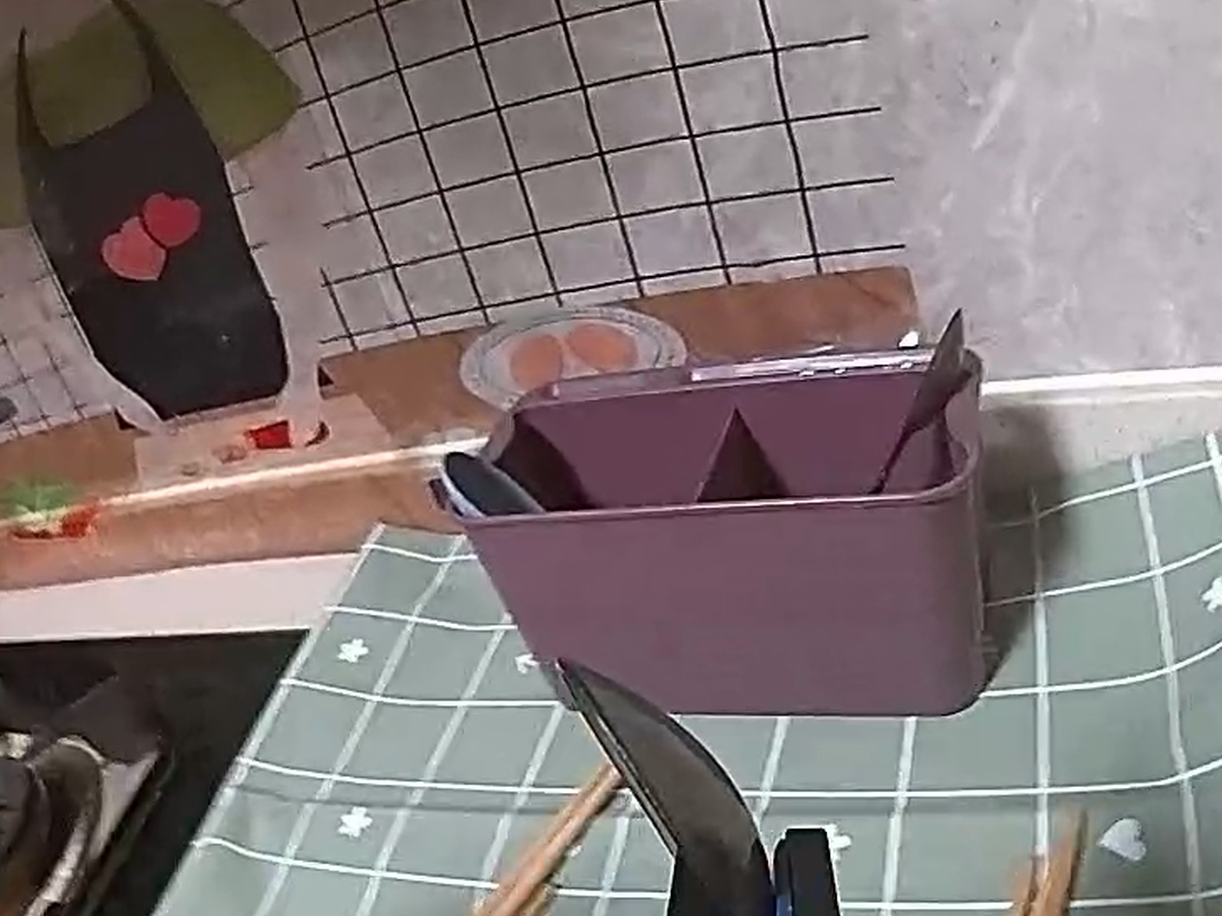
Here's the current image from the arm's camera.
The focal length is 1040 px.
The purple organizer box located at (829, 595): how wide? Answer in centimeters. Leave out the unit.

17.8

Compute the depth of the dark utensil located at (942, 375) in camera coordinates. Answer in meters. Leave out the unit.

0.351

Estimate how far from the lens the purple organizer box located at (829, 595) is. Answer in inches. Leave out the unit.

13.8

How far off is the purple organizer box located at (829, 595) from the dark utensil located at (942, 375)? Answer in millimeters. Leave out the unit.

86

